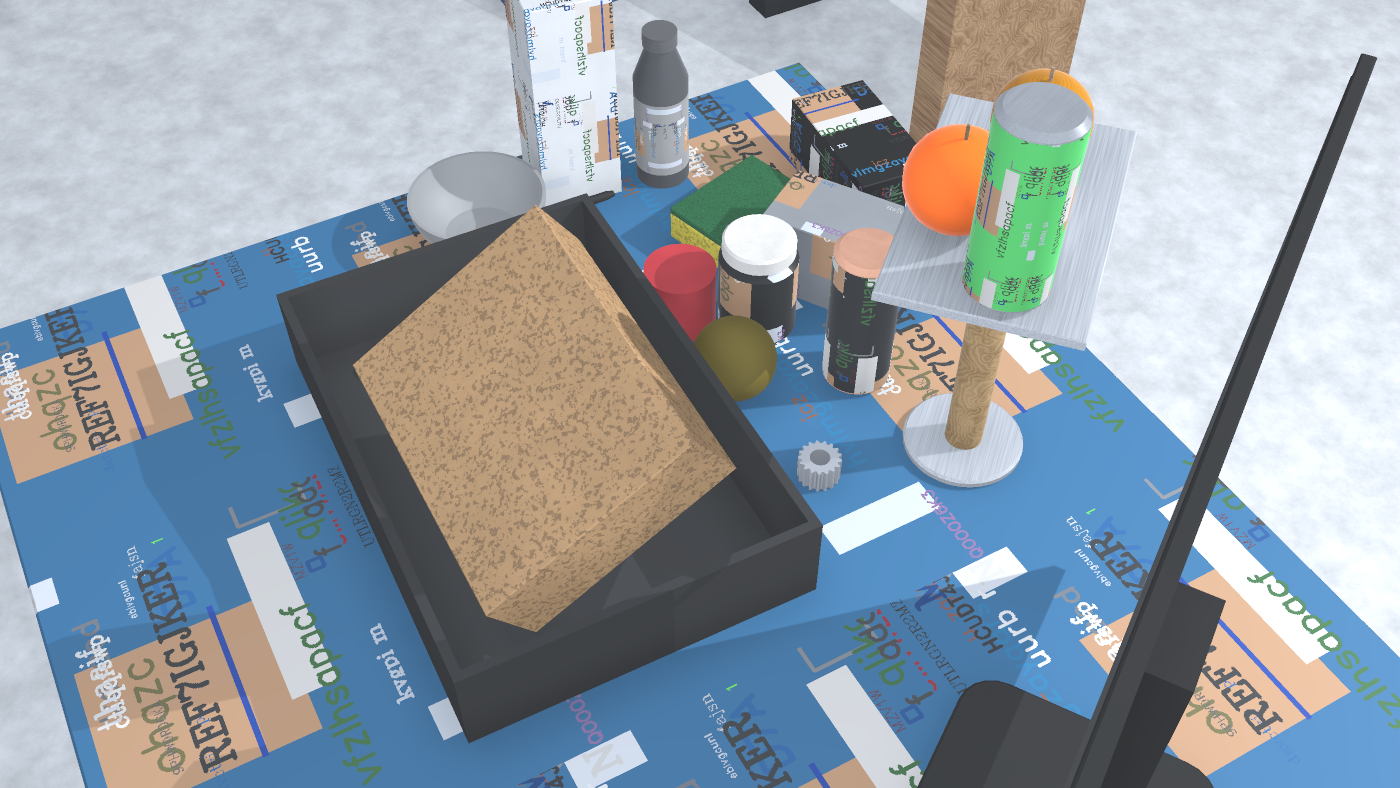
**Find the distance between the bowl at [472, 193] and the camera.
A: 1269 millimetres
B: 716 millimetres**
A: 1269 millimetres

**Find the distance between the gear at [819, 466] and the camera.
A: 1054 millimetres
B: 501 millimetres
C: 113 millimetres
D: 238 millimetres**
A: 1054 millimetres

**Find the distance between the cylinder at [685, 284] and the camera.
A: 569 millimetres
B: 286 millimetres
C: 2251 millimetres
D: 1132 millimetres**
D: 1132 millimetres

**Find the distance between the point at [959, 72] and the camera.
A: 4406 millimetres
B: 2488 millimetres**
B: 2488 millimetres

